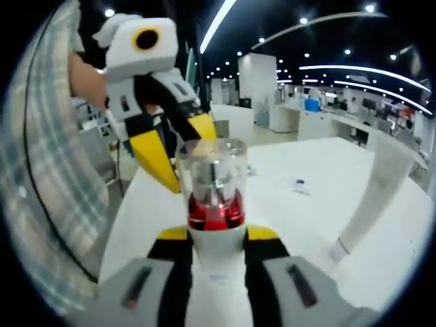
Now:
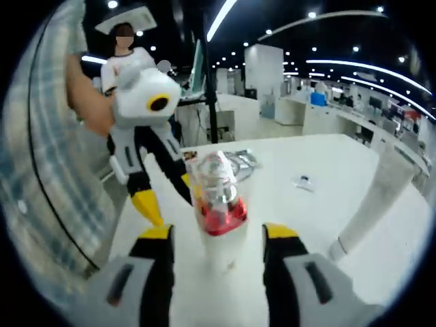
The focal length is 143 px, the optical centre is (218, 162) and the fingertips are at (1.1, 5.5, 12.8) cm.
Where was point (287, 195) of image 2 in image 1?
[282, 200]
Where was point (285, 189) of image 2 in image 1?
[281, 194]
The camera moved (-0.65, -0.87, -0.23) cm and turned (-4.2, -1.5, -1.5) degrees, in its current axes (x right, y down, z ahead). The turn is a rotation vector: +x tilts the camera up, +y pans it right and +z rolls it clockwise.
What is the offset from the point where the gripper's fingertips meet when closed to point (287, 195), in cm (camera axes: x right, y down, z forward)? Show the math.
In image 1: (282, 200)
Lens distortion: small
Corrected for the turn = (282, 200) rotated by (4.2, 1.5, 1.5) degrees = (285, 191)
Parallax in y = 191 − 195 = -4 px, too small to triangulate
Depth by eye ≈ 28.1 cm
Right of the camera ≈ 15.1 cm
Down from the camera ≈ 7.3 cm
From the fingertips = (right, down, depth) − fingertips = (15.1, 7.3, 28.1) − (1.1, 5.5, 12.8) = (14.0, 1.8, 15.3) cm
If I closed now, would that point be between the fingertips? no
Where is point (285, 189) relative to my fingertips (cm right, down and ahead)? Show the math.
In image 1: (281, 194)
Lens distortion: small
Corrected for the turn = (281, 194) rotated by (4.2, 1.5, 1.5) degrees = (284, 185)
Parallax in y = 185 − 189 = -4 px, too small to triangulate
Depth by eye ≈ 29.9 cm
Right of the camera ≈ 15.5 cm
Down from the camera ≈ 6.3 cm
From the fingertips = (right, down, depth) − fingertips = (15.5, 6.3, 29.9) − (1.1, 5.5, 12.8) = (14.4, 0.8, 17.1) cm
If I closed now, would that point be between the fingertips? no
